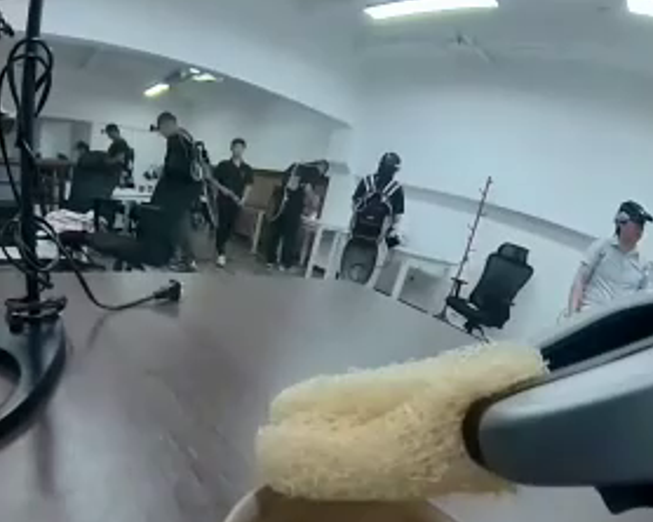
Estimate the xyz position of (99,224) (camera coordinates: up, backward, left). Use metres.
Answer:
(0.377, -2.445, 1.714)

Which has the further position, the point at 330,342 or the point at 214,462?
the point at 330,342

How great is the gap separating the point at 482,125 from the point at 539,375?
4423 mm

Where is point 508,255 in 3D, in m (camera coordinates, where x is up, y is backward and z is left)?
(0.117, -3.526, -1.756)

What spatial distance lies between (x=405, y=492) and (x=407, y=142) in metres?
4.77

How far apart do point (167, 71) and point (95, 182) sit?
2.02 metres

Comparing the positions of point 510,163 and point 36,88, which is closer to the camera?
point 36,88

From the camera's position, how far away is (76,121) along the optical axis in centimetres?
332.0

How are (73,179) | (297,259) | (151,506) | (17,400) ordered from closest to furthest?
1. (151,506)
2. (17,400)
3. (73,179)
4. (297,259)

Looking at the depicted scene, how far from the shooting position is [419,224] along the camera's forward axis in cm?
440.1

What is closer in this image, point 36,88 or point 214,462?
point 214,462

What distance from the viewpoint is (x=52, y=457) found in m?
0.13

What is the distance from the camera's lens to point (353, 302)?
2.393 feet

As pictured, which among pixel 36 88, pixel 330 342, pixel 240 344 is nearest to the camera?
pixel 36 88

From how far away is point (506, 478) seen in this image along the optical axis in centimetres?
8.6

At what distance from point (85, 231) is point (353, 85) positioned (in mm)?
3812

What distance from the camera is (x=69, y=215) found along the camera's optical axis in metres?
2.36

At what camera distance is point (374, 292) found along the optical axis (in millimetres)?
915

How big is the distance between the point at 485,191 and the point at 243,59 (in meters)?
2.79

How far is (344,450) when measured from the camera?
102mm

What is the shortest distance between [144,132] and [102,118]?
0.52 meters

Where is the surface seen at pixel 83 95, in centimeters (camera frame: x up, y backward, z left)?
(200.0, -330.8, 245.5)

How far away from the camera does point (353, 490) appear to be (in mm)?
99
